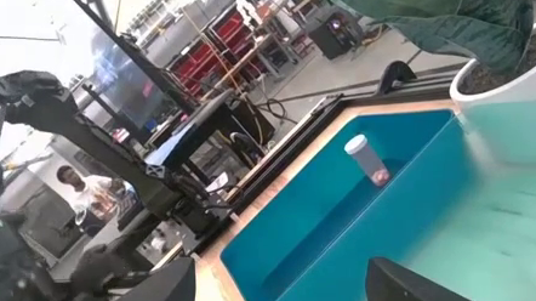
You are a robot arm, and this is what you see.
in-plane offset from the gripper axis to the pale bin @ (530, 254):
Right: 19.0 cm; down: 6.9 cm.
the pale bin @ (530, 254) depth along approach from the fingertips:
14.8 cm.
